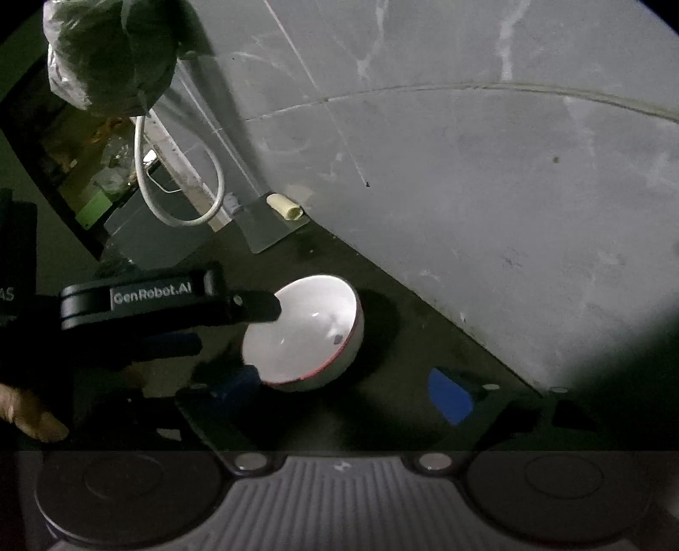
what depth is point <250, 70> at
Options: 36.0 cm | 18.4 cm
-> 18.4 cm
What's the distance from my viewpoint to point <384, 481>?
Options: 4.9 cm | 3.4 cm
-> 4.9 cm
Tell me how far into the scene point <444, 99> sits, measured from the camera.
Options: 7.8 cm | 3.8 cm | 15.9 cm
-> 7.8 cm
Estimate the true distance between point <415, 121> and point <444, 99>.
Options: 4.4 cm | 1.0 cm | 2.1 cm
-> 2.1 cm
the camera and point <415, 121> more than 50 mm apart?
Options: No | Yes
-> Yes
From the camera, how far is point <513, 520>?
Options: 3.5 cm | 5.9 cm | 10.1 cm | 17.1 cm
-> 3.5 cm
